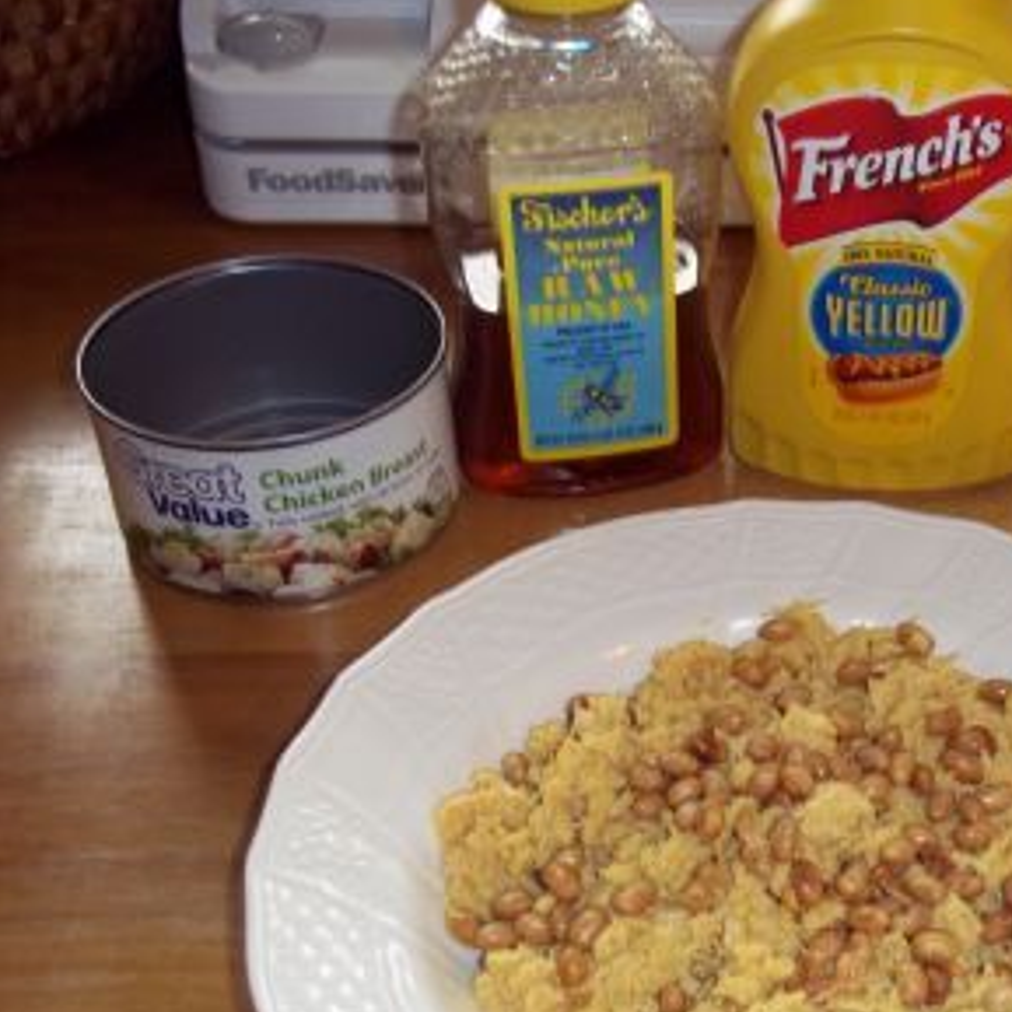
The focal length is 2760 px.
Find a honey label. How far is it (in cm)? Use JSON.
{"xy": [590, 313], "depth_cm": 74.8}
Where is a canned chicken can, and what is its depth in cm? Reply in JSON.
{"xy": [274, 425], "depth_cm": 78.5}
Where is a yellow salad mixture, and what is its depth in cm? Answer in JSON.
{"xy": [803, 908], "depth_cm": 65.0}
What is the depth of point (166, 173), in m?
0.91
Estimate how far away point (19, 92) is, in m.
0.88
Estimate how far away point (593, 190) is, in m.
0.73
